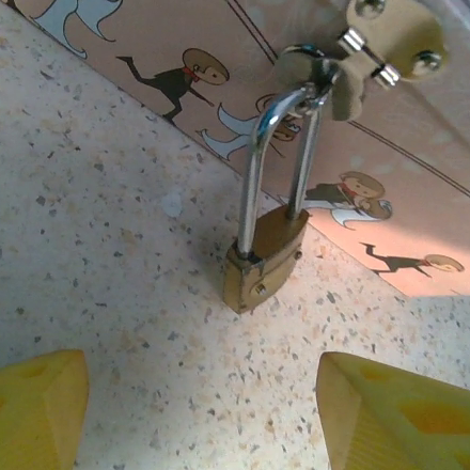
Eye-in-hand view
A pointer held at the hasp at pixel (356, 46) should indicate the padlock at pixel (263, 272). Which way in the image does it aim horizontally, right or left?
left

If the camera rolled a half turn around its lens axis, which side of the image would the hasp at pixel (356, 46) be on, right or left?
left

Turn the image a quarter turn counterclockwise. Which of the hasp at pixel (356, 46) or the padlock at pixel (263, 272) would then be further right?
the padlock

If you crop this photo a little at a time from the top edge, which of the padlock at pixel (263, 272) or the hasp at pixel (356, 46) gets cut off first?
the hasp

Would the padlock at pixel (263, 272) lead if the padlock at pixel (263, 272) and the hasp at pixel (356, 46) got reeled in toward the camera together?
no

